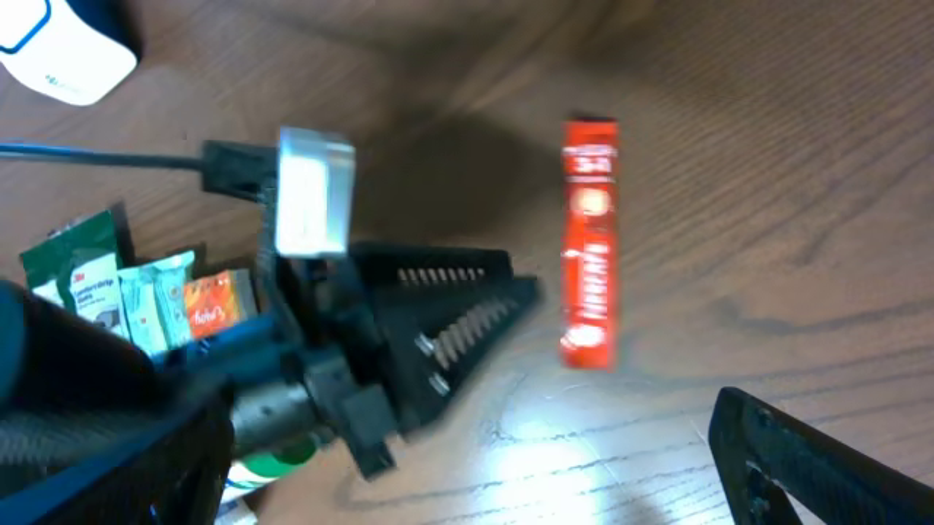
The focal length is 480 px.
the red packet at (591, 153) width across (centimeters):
3.3
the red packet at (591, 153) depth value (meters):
0.308
